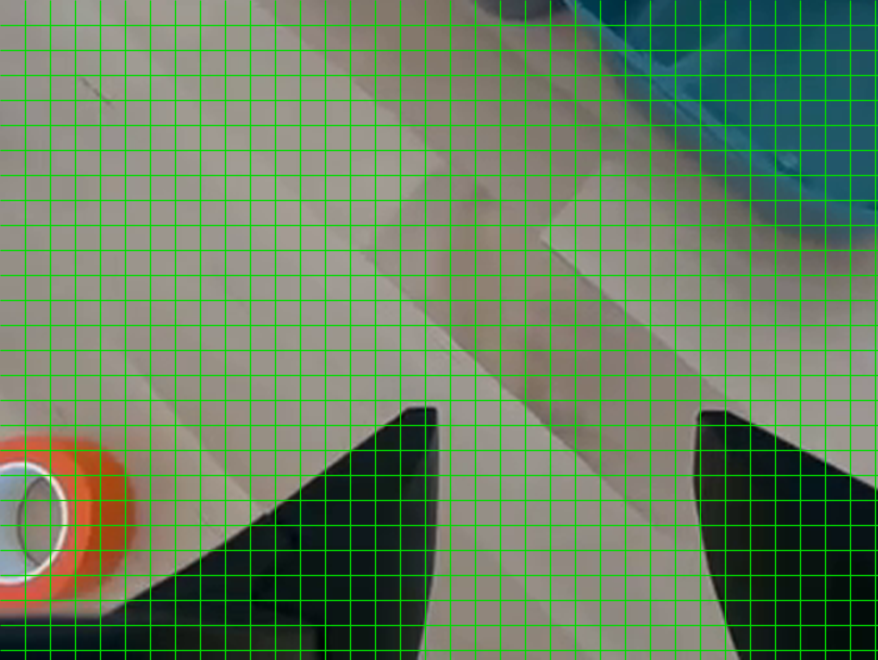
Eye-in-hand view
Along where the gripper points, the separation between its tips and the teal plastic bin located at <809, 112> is 19.8 cm.
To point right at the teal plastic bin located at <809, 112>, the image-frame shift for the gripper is up.
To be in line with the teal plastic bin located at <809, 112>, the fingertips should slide 9.7 cm right.
